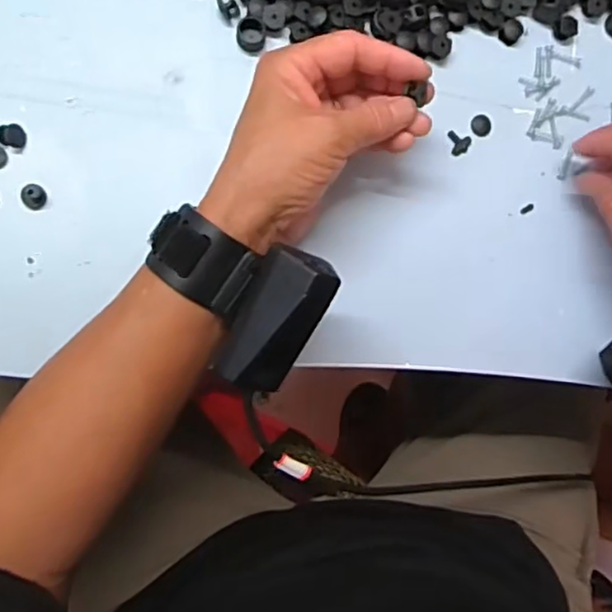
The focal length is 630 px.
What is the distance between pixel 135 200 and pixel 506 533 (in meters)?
0.351

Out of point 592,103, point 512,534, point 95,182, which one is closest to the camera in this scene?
point 95,182

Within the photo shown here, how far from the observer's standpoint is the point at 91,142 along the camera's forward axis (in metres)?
0.358

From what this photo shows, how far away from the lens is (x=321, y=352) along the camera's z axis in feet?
1.196

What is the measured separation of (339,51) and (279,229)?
0.303 ft

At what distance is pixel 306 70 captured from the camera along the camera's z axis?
0.306 meters

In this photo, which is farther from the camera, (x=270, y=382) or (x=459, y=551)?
(x=459, y=551)

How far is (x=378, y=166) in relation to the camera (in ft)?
1.232

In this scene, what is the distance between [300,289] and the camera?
277 millimetres

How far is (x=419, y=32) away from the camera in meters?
0.381

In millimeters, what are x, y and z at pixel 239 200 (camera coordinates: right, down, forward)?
(-31, -49, 295)

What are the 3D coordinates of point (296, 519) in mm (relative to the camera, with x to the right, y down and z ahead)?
(-7, 155, 459)

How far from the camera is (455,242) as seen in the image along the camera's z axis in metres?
0.391

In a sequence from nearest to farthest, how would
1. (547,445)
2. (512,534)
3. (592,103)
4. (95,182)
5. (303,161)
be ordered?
(303,161)
(95,182)
(592,103)
(512,534)
(547,445)

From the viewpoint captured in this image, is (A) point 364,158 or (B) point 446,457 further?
(B) point 446,457

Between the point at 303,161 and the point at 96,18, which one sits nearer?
the point at 303,161

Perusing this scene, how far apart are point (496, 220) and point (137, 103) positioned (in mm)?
226

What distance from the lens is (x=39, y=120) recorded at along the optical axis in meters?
0.354

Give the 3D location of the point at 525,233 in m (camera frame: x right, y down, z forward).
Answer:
(0.136, -0.045, 0.390)

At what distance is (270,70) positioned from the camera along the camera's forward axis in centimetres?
30.7

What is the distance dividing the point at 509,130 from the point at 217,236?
0.684 feet

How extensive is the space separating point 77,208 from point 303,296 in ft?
0.515
